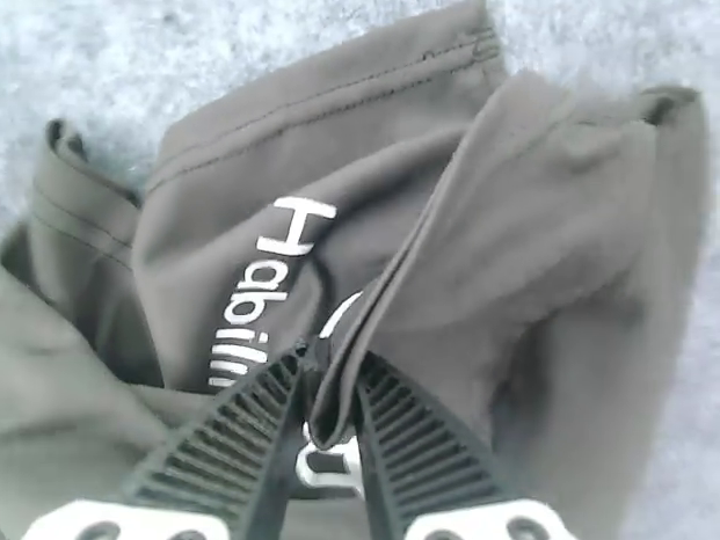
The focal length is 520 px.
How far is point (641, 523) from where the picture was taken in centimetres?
20.6

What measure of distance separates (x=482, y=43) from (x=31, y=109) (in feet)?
0.454

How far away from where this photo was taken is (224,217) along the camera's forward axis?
15.0cm

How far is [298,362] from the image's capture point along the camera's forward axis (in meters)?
0.119

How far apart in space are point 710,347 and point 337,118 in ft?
0.529

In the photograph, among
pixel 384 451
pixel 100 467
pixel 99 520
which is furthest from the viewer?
pixel 100 467

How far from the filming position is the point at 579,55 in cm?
16.9

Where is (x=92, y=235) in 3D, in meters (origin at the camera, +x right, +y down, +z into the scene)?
(-0.075, -0.010, 0.150)

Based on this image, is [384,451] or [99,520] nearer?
[99,520]

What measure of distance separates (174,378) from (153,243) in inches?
1.57

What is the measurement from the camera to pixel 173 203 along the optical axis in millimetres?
144

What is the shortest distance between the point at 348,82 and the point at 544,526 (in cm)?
12.4

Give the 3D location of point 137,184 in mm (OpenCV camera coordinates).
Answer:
(-70, -27, 168)

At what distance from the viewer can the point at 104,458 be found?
0.136m

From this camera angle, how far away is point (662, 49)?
171mm

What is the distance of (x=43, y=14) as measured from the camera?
0.156 metres

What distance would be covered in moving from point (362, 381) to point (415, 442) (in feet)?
0.079

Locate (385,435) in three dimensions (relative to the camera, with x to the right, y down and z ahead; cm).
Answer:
(0.5, 3.1, 9.7)

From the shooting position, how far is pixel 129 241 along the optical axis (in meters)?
0.154

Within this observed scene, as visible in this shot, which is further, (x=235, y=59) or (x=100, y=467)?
(x=235, y=59)

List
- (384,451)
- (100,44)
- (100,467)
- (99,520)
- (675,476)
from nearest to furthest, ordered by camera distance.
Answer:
(99,520) → (384,451) → (100,467) → (100,44) → (675,476)

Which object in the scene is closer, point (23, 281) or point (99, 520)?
point (99, 520)

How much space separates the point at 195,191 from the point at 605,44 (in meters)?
0.138
